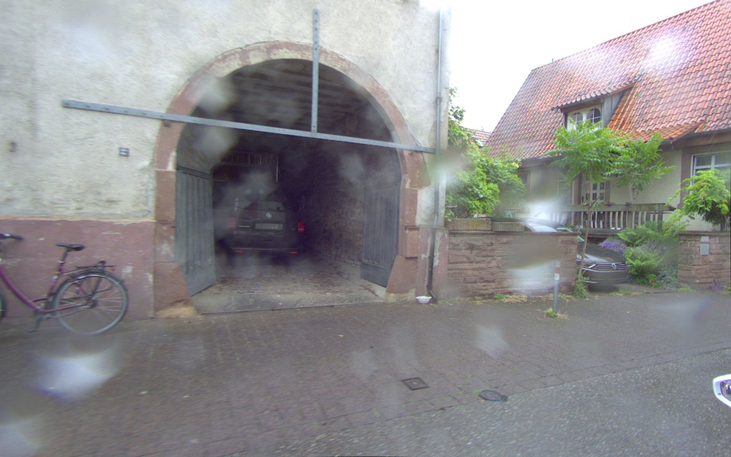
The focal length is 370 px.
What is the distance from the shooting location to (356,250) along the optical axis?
8805 mm

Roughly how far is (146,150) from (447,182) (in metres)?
5.03

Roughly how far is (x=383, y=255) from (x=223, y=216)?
362 cm

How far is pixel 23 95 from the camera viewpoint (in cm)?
431

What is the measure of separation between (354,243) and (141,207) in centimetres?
477

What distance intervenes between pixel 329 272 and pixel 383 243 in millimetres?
1900

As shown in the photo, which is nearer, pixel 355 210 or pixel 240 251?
pixel 240 251

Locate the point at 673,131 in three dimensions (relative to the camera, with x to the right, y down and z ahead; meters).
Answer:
(8.73, -2.75, 10.72)

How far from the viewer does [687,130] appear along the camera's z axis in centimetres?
1158

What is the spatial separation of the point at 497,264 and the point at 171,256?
567 cm

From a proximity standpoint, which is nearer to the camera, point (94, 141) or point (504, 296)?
point (94, 141)

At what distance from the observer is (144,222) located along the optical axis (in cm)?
480

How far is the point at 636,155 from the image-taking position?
6.90m

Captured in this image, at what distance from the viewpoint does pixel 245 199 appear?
8.25 m

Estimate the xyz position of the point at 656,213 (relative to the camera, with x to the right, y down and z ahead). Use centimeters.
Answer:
(861, -50, 1120)

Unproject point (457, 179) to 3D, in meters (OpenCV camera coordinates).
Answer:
(1.73, -0.96, 7.29)

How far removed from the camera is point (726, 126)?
10.6 meters

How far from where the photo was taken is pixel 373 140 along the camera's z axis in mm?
6302

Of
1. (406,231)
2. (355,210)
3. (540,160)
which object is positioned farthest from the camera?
(540,160)

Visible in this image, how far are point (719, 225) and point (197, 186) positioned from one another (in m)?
14.1

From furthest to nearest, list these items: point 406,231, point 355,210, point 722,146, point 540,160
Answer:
point 540,160, point 722,146, point 355,210, point 406,231

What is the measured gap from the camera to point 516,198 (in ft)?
37.0

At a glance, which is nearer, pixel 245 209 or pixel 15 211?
pixel 15 211
